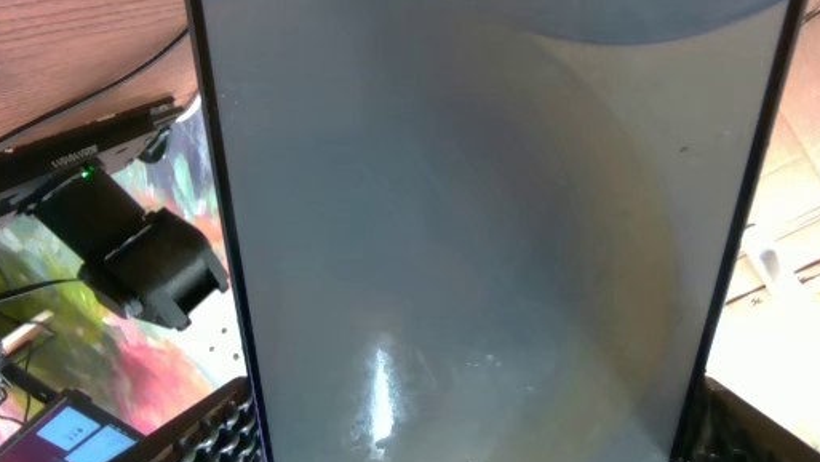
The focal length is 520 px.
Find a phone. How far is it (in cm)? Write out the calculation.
Position in the image: (493, 93)
Edges: (224, 220), (745, 220)
Size in pixels = 745 − 224 = 521 px
Physical size ≈ 7.6 cm
Distance = focal length × physical size / size in pixels = 520 × 7.6 / 521 = 7.6 cm
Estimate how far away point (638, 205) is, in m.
0.075
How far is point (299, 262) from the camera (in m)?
0.079
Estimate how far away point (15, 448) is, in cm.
125.9
